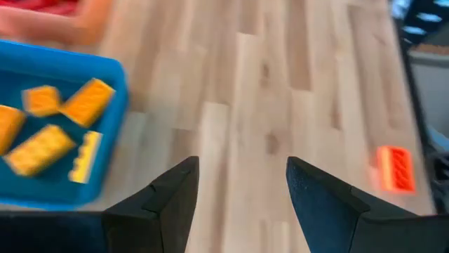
Moving the orange-red studded plastic brick at column 393, row 155 over to the orange block at column 83, row 108 requires a horizontal shift in the frame to the left.
The way the orange-red studded plastic brick at column 393, row 155 must go, vertically in the frame, to land at the orange block at column 83, row 108 is up.
